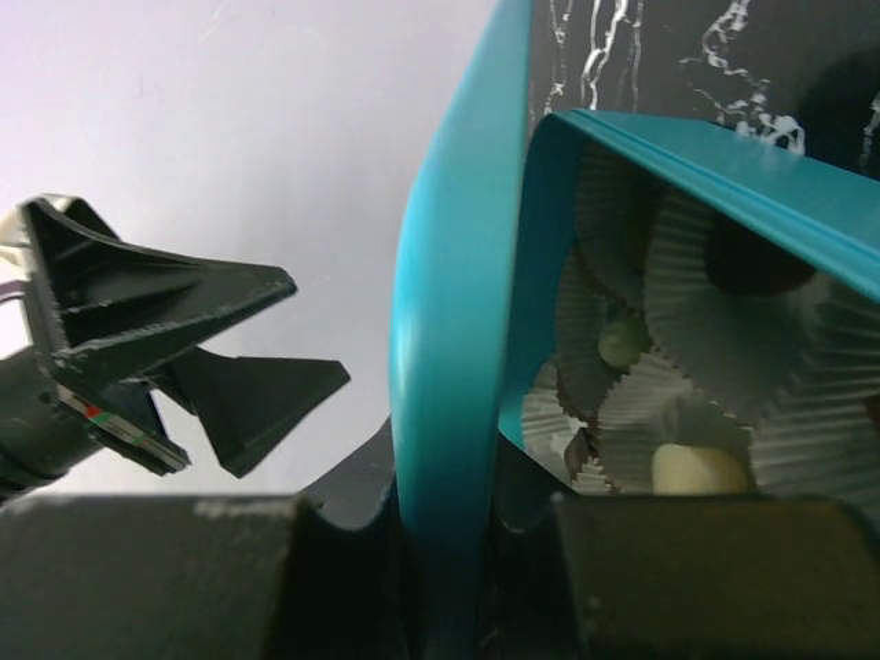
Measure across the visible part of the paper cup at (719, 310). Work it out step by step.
Real span ≈ 5.1 cm
Endpoints: (648, 268), (800, 358)
Apparent span = √((800 − 648)² + (358 − 268)²) = 177 px
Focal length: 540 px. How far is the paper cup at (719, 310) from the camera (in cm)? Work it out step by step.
Distance from the camera = focal length × real span ÷ apparent span = 540 × 5.1 ÷ 177 = 15.6 cm
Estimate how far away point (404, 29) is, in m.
0.422
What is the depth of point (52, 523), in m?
0.033
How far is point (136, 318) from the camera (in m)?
0.205
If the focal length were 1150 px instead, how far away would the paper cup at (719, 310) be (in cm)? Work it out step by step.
Distance from the camera = focal length × real span ÷ apparent span = 1150 × 5.1 ÷ 177 = 33.1 cm
